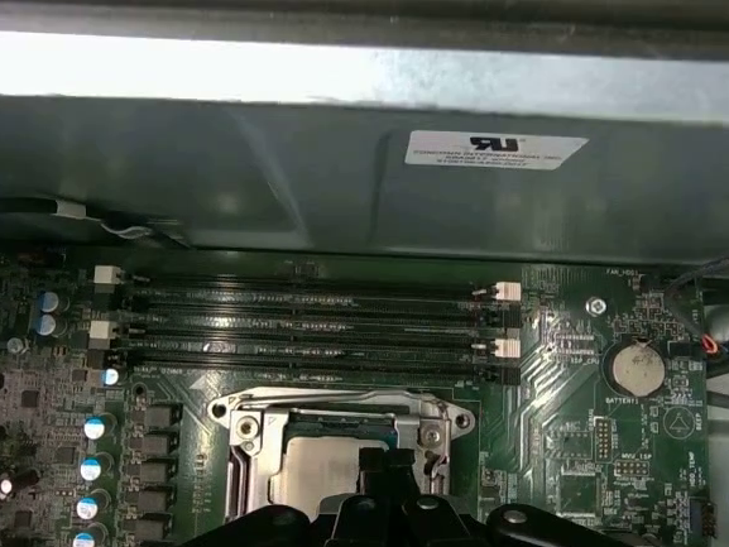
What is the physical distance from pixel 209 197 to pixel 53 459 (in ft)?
0.422

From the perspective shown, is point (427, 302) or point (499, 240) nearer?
point (499, 240)

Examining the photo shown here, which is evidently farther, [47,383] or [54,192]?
[47,383]

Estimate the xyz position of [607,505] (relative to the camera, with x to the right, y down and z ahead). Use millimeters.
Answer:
(93, 89, 191)

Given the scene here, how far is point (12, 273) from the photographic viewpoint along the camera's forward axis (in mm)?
197

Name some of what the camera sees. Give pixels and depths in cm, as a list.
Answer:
- cpu cover (334,412): 19.0 cm
- coin battery (637,372): 19.0 cm

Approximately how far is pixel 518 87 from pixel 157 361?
0.179 metres

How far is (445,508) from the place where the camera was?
112 millimetres

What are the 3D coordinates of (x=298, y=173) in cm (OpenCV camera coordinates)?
(-1.4, -2.2, 11.0)

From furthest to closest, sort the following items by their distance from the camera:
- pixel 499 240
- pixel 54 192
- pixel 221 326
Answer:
pixel 221 326 → pixel 499 240 → pixel 54 192

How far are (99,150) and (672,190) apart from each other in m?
0.127

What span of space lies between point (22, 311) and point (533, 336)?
0.203m

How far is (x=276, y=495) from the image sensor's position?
182mm

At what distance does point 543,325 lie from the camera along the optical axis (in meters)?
0.198

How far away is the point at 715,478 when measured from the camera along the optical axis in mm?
206

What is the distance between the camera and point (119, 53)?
2.03 inches

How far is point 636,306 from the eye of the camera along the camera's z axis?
0.655ft

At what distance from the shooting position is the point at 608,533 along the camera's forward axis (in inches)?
7.42
